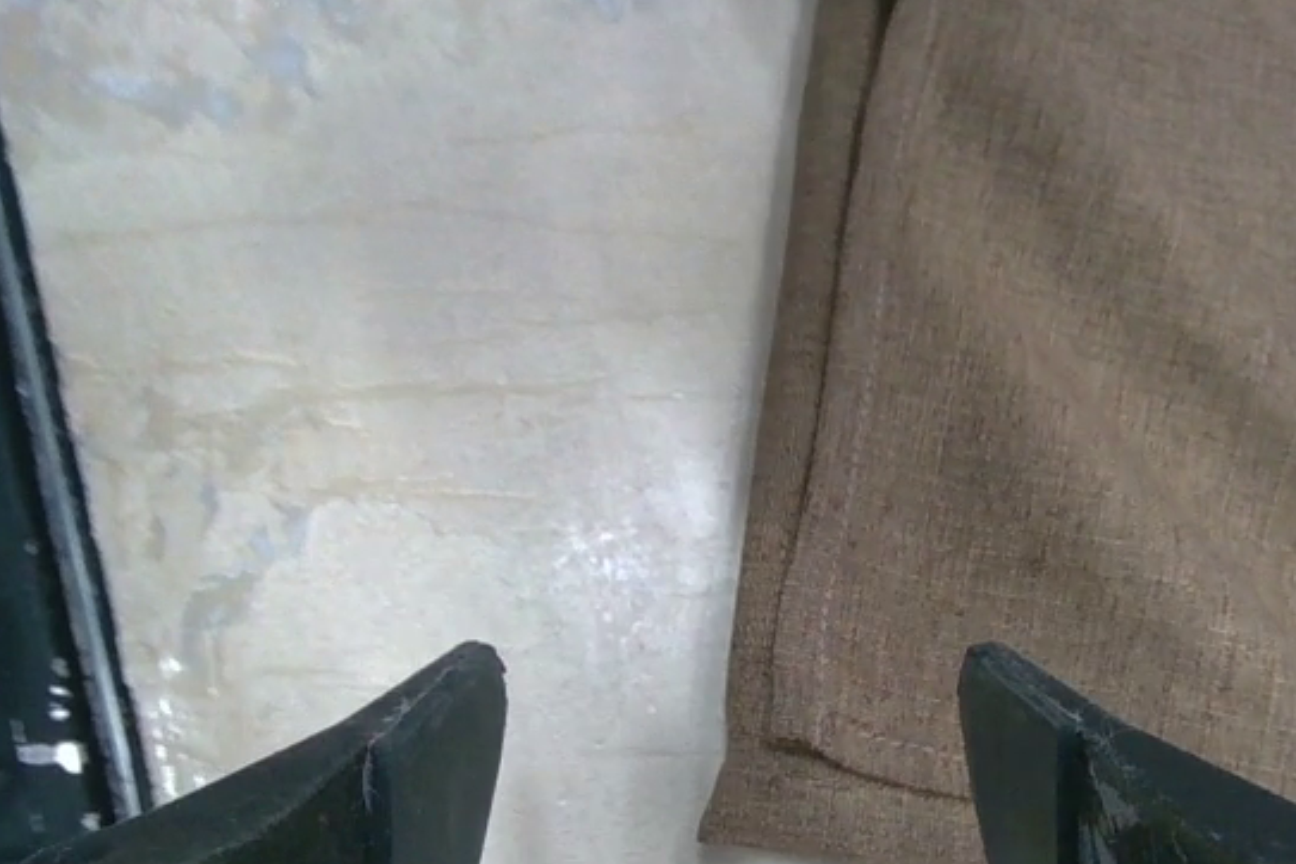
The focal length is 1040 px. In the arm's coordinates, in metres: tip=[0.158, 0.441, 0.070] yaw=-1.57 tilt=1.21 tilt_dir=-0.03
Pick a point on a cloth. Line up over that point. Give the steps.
Cloth: at (1247, 423)
Where the gripper would land: (708, 730)
Gap right in the picture ≈ 0.121 m
Gap up in the picture ≈ 0.071 m
Picture right, in the arm's axes = (cos(yaw), sin(yaw)) = (cos(-1.57), sin(-1.57)) = (0.001, -1.000)
Picture up, in the arm's axes = (-sin(yaw), cos(yaw)) = (1.000, 0.001)
Move = gap right × picture right + gap up × picture up = 0.121 × (0.001, -1.000) + 0.071 × (1.000, 0.001) = (0.071, -0.121) m
New position = tip + move = (0.158, 0.441) + (0.071, -0.121) = (0.229, 0.320) m
Distance to move = √(0.071² + (-0.121)²) = 0.140 m
Lined up before the move (within 0.02 m)? 0.140 ≥ 0.02, so no
